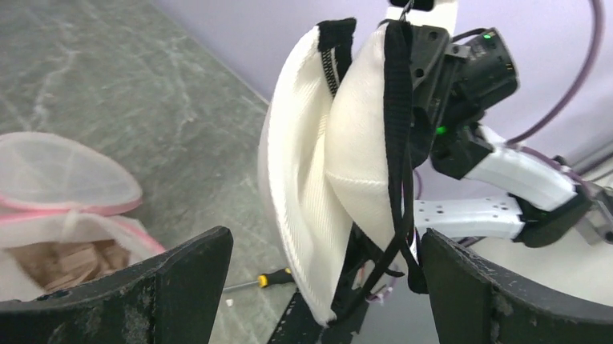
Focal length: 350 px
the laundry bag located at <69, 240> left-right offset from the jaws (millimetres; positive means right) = -255
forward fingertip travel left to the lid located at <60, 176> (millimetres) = 191
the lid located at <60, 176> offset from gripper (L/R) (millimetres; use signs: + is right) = -329
